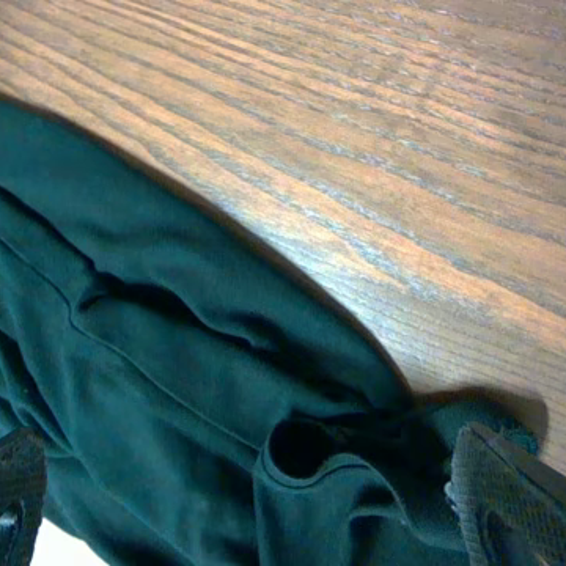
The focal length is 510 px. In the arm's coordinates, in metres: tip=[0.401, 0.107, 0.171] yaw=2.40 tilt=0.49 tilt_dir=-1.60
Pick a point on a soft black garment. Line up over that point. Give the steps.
Soft black garment: at (73, 315)
Spot straight below the gripper: (361, 325)
Gap right in the image ≈ -0.161 m
Gap up in the image ≈ 0.001 m
Image right, in the arm's axes = (cos(yaw), sin(yaw)) = (cos(2.40), sin(2.40)) = (-0.737, 0.675)
Image up, in the arm's axes = (-sin(yaw), cos(yaw)) = (-0.675, -0.737)
Move = gap right × image right + gap up × image up = -0.161 × (-0.737, 0.675) + 0.001 × (-0.675, -0.737) = (0.118, -0.109) m
New position = tip + move = (0.401, 0.107) + (0.118, -0.109) = (0.519, -0.002) m
Length of the move = √(0.118² + (-0.109)²) = 0.161 m
Lined up before moving (within 0.02 m)? 0.161 ≥ 0.02, so no
